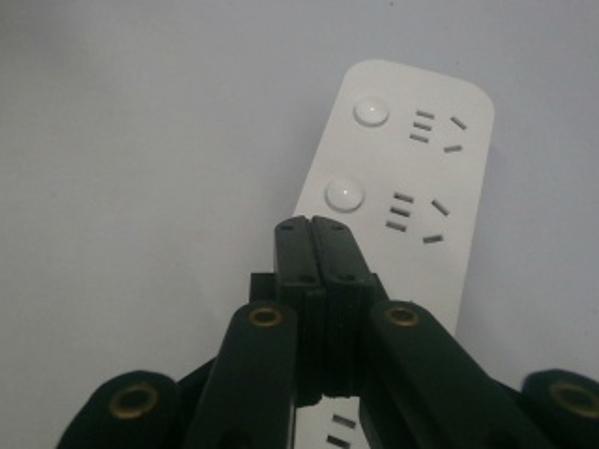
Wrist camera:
viewer distance to the spot at pixel 553,318 ... 7 inches
the spot at pixel 377,259 camera depth ... 6 inches
the spot at pixel 553,318–the spot at pixel 532,152 distance ... 3 inches
distance camera to the spot at pixel 459,182 ... 7 inches
the spot at pixel 30,305 z-depth ... 7 inches
the spot at pixel 418,287 depth estimate ... 6 inches
